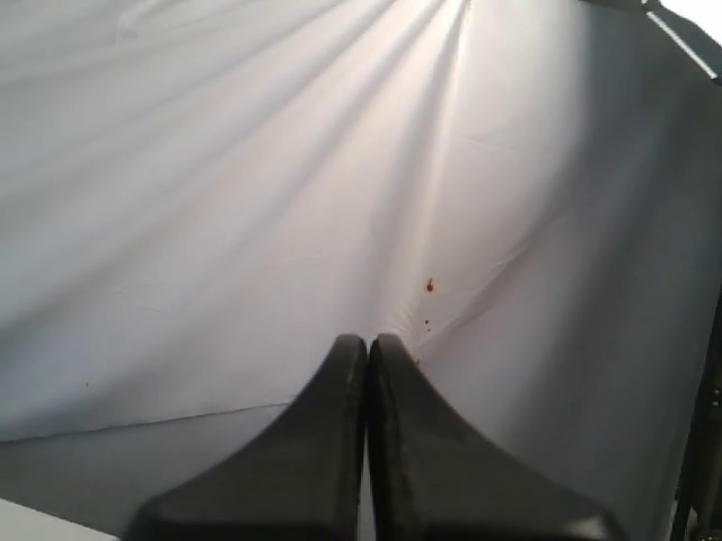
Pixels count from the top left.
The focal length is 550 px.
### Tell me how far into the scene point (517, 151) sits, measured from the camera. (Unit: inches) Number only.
39.6

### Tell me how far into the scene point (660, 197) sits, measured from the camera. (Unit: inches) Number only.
39.5

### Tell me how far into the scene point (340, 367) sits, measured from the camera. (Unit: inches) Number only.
3.9

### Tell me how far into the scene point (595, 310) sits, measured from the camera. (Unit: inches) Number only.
38.9

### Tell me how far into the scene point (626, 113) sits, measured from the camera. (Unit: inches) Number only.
40.4

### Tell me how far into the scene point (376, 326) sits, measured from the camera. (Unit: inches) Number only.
38.0

